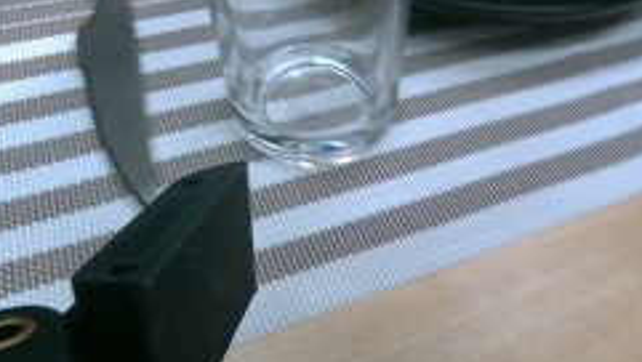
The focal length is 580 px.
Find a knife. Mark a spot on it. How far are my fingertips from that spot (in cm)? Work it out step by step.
Where the fingertips would meet: at (454, 222), depth ≈ 11.4 cm
Knife: at (107, 38), depth ≈ 22.0 cm
Ahead = object depth − fingertip depth = 22.0 − 11.4 = 10.6 cm
Right of the fingertips ≈ -12.3 cm
Down from the fingertips ≈ -6.3 cm
Distance = √(ahead² + right² + down²) = √(10.6² + (-12.3)² + (-6.3)²) = 17.4 cm
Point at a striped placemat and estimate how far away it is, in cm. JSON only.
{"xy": [555, 118], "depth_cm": 21.9}
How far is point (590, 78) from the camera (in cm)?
23.7
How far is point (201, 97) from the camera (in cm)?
20.9
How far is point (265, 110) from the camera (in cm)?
18.0
